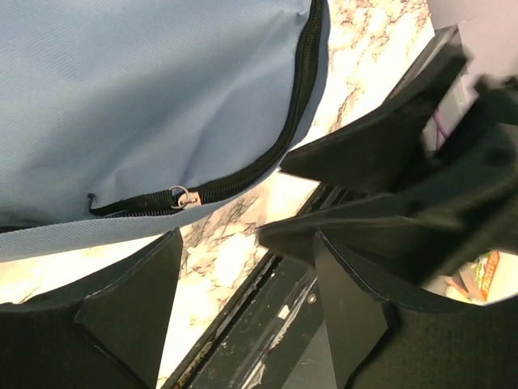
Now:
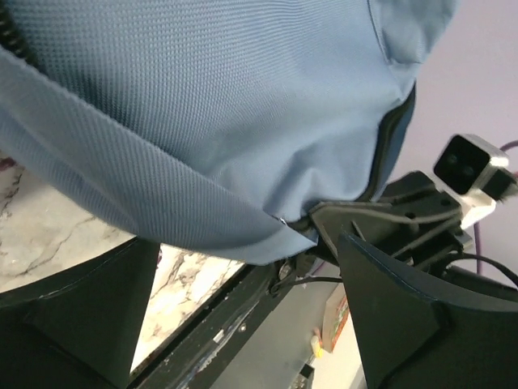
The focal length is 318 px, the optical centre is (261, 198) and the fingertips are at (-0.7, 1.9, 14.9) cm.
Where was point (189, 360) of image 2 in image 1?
[255, 339]
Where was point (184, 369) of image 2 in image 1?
[252, 348]
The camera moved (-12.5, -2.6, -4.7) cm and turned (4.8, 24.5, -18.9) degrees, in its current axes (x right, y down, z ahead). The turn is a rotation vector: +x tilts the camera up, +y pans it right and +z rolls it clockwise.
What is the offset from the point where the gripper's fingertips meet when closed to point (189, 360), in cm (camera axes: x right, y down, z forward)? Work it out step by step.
In image 1: (255, 339)
Lens distortion: small
With the camera's turn undone = (255, 339) rotated by (-4.8, -24.5, 18.9) degrees = (45, 359)
Parallax in x = 45 - 189 = -144 px
Pixels from centre = 45 - 261 = -216 px
Depth = (focal length × move right - pixels from centre × move ahead) / parallax = (318 × (-12.5) - (-216) × (-4.7)) / (-144) = (-3975 - 1015.2) / (-144) = -4990.2 / (-144) = 34.7 cm
Right of the camera = (x - centre x) × depth / focal length = (189 - 261) × 34.7 / 318 = -7.9 cm
Down from the camera = (y - centre y) × depth / focal length = (360 - 198) × 34.7 / 318 = 17.7 cm
Offset = (right, down, depth) - fingertips = (-7.9, 17.7, 34.7) - (-0.7, 1.9, 14.9) = (-7.2, 15.8, 19.8) cm
Between the fingers? no
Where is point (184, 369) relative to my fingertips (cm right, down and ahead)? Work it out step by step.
In image 1: (252, 348)
Lens distortion: small
With the camera's turn undone = (252, 348) rotated by (-4.8, -24.5, 18.9) degrees = (36, 370)
Parallax in x = 36 - 184 = -148 px
Pixels from centre = 36 - 261 = -225 px
Depth = (focal length × move right - pixels from centre × move ahead) / parallax = (318 × (-12.5) - (-225) × (-4.7)) / (-148) = (-3975 - 1057.5) / (-148) = -5032.5 / (-148) = 34.0 cm
Right of the camera ≈ -8.4 cm
Down from the camera ≈ 18.4 cm
Offset = (right, down, depth) - fingertips = (-8.4, 18.4, 34.0) - (-0.7, 1.9, 14.9) = (-7.7, 16.5, 19.1) cm
Between the fingers? no
